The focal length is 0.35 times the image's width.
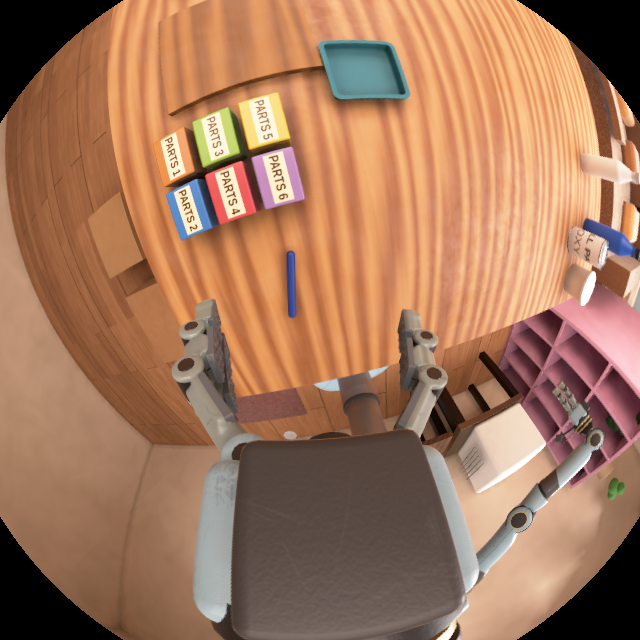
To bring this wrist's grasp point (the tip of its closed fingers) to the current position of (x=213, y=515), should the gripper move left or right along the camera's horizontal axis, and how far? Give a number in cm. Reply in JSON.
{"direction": "left", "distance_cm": 1.9}

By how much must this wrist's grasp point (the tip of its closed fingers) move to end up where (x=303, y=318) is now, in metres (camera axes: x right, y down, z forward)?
(-0.025, -0.005, 0.264)

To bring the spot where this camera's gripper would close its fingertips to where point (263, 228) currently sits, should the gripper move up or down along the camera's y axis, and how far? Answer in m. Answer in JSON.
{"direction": "up", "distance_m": 0.142}

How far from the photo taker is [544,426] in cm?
116.8

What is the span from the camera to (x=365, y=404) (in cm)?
85.0

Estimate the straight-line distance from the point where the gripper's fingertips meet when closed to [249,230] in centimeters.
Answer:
24.5

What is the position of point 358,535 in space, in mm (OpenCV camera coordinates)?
(5, 28, 20)

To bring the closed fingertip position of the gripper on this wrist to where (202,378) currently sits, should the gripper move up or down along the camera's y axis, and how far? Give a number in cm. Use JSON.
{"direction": "down", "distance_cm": 1.9}

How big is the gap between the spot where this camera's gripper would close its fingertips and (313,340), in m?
0.295

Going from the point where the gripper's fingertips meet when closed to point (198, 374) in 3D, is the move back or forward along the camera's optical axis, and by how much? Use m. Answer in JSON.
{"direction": "back", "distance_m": 0.068}

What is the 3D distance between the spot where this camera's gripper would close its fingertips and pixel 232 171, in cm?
23.2

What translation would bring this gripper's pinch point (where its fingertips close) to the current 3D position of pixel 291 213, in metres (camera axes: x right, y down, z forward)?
(-0.037, -0.162, 0.166)

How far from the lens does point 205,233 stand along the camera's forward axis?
31.0 centimetres

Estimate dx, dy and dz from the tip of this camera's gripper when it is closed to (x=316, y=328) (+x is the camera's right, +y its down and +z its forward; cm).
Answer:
(-0.1, 1.3, 27.9)

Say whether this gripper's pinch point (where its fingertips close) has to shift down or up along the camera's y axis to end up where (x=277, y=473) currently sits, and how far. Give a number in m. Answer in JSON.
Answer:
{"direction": "down", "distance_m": 0.020}

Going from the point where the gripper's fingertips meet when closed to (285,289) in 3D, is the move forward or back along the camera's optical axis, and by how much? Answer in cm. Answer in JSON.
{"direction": "forward", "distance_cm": 23.1}

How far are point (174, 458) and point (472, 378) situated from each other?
339.6 centimetres

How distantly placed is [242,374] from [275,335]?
0.134 m

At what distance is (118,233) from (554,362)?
3.135m

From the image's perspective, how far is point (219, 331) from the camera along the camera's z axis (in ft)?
0.391
